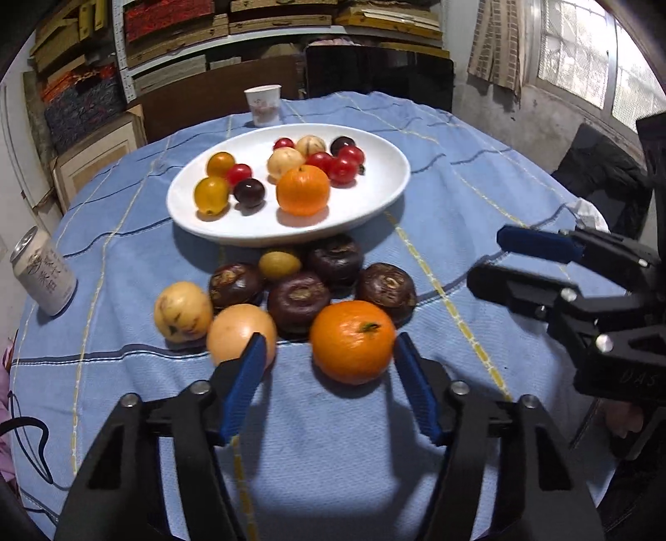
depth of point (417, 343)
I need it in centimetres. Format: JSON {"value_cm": 15.1}
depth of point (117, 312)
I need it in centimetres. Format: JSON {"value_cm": 16.2}
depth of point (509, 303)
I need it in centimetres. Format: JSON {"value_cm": 8.9}
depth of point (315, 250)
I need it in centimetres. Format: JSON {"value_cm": 18.1}
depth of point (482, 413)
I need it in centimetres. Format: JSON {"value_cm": 5.8}
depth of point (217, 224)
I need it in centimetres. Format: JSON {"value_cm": 21.8}
